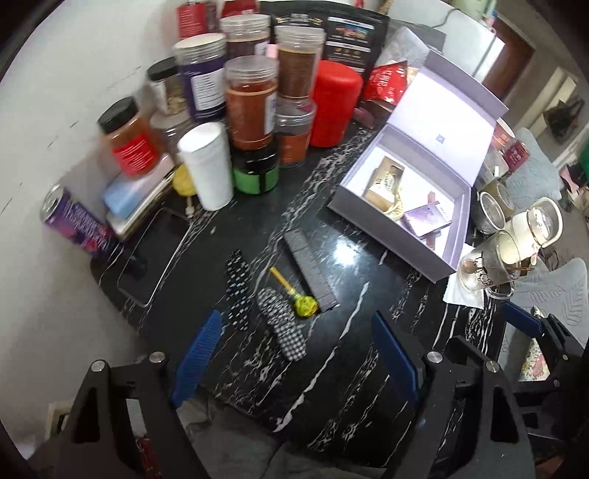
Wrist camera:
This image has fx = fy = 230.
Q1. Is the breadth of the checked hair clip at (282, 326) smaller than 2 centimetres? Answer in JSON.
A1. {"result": false}

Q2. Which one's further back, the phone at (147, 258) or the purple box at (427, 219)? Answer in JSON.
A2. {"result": "purple box"}

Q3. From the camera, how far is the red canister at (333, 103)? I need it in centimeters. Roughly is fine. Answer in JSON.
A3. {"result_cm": 30}

